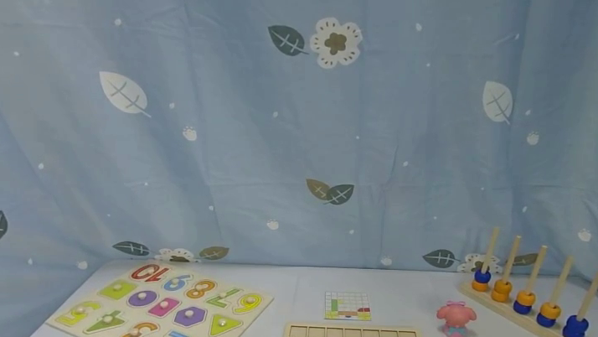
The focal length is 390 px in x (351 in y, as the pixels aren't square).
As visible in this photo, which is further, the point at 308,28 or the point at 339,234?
the point at 339,234

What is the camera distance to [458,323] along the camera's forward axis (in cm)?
58.3

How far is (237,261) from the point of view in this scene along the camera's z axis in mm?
799

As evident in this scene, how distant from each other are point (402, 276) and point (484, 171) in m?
0.278

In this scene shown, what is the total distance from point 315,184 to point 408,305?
29.7 centimetres

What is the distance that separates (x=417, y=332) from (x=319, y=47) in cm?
53.1

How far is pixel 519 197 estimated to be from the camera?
2.419 feet

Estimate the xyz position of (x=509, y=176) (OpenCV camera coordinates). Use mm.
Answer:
(387, 16, 696)

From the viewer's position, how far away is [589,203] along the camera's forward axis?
0.675 m

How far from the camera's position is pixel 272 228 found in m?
0.758

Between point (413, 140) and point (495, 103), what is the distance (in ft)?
0.481

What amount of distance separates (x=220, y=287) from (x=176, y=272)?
0.347 feet

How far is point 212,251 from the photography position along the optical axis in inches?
30.87

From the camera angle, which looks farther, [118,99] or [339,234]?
[339,234]

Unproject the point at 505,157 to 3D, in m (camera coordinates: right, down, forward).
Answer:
(0.374, -0.022, 0.690)

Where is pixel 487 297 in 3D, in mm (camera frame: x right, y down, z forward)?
(347, 262, 670)

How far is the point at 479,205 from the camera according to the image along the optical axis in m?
0.715

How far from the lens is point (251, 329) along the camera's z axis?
598 mm

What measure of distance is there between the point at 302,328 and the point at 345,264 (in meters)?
0.213

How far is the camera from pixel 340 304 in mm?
663
